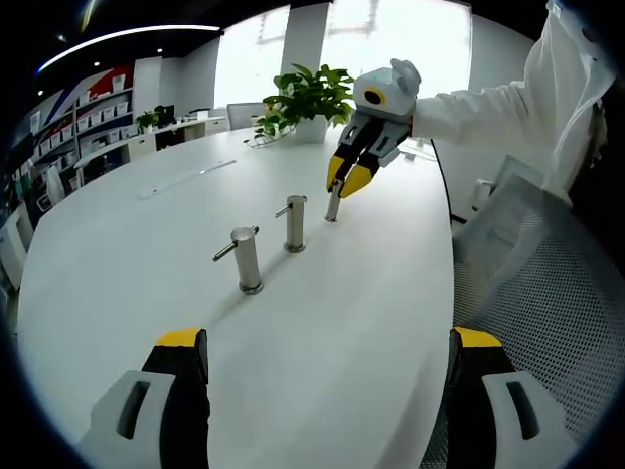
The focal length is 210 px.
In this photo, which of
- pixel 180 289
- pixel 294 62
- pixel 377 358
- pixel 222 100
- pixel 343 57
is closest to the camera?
pixel 377 358

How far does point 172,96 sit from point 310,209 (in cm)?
571.3

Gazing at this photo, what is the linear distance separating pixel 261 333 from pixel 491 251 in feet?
1.05

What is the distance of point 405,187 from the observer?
19.31 inches

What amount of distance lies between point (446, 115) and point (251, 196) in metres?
0.36

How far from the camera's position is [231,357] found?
0.467ft

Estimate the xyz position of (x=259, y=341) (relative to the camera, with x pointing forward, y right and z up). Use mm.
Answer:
(159, -46, -89)

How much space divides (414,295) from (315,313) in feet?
0.37

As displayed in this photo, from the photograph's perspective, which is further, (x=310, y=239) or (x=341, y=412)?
(x=310, y=239)

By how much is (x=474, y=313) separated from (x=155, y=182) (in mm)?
705

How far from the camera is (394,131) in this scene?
240mm

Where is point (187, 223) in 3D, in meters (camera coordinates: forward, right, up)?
(0.291, -0.194, 0.017)

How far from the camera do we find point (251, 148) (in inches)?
27.94

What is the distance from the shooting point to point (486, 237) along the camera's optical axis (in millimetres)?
246

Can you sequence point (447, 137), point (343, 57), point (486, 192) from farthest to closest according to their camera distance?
point (343, 57), point (486, 192), point (447, 137)

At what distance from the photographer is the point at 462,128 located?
9.53 inches

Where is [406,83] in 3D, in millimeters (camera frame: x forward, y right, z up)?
(188, 107, 181)

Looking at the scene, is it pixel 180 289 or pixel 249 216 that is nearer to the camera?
pixel 180 289

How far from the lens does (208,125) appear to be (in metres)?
2.62

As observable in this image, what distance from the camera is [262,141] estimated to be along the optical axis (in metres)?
0.82

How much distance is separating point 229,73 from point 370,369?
14.456ft

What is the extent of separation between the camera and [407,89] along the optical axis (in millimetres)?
194

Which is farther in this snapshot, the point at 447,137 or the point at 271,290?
the point at 447,137
